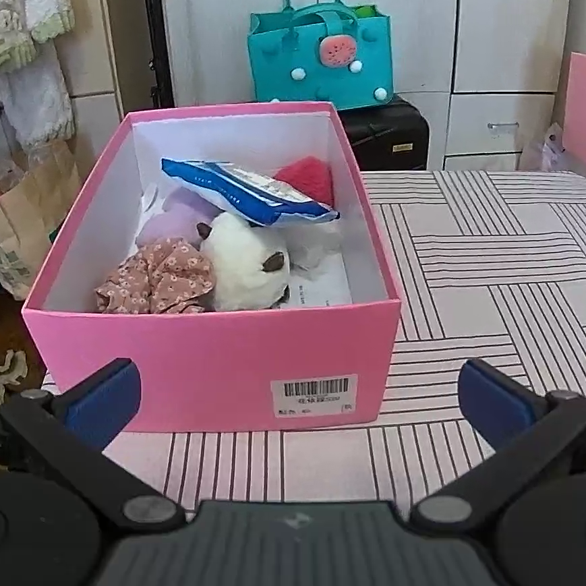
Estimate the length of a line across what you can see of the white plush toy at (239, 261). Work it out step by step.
Physical size ≈ 5.5 cm
Endpoints: (213, 268), (286, 250)
Apparent size = √((286 - 213)² + (268 - 250)²) = 75 px
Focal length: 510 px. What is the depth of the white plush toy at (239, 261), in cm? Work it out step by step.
Depth = focal length × physical size / apparent size = 510 × 5.5 / 75 = 37.4 cm
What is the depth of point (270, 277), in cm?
36.8
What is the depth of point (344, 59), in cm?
94.5
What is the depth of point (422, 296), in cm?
41.2
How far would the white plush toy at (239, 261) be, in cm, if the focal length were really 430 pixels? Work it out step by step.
Depth = focal length × physical size / apparent size = 430 × 5.5 / 75 = 31.5 cm
